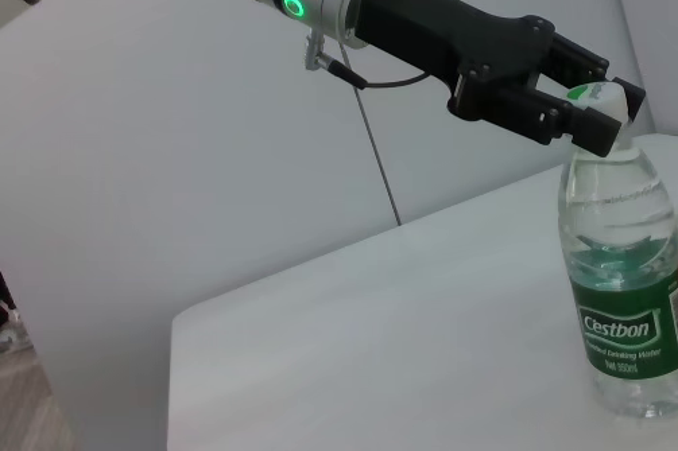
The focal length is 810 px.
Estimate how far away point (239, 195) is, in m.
0.869
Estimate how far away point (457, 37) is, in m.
0.410
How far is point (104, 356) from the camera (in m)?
0.842
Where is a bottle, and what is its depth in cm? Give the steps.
Pixel: (628, 304)
Opposite edges: (588, 84), (655, 417)
Apparent size = √((655 − 588)² + (417 − 84)²) = 340 px
Actual size ≈ 17.6 cm
Distance = focal length × actual size ÷ apparent size = 810 × 17.6 ÷ 340 = 41.9 cm
